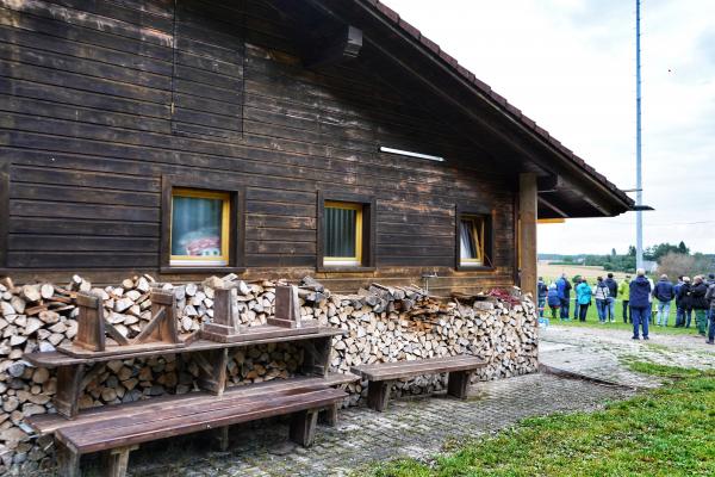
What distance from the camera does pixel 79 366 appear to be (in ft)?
13.6

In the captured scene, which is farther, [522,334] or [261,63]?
[522,334]

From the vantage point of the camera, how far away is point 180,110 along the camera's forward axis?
19.2 feet

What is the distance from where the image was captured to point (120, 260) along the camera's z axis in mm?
5402

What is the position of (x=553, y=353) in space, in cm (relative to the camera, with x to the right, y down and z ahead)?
(401, 235, 1075)

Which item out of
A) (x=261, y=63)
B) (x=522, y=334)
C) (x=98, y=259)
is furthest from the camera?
(x=522, y=334)

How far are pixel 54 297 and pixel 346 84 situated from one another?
4562 millimetres

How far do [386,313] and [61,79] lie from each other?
4.65 meters

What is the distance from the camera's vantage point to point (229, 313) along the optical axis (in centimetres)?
506

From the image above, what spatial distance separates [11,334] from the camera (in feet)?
14.6

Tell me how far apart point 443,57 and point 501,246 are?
12.4 feet

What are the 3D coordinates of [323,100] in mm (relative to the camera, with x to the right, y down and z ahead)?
(-459, -1861, 7109)

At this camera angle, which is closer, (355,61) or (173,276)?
(173,276)

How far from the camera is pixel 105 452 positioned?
4031 mm

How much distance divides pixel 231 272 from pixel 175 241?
2.36 ft

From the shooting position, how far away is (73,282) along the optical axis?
16.3 feet

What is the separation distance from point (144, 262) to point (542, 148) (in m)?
6.16

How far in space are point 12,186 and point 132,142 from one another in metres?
1.18

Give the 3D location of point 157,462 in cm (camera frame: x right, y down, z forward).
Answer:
(-182, 203, 479)

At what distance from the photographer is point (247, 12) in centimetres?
640

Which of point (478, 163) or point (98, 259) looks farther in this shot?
point (478, 163)

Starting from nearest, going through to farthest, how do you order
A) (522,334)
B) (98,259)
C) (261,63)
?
(98,259)
(261,63)
(522,334)

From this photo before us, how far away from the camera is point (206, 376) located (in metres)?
5.22
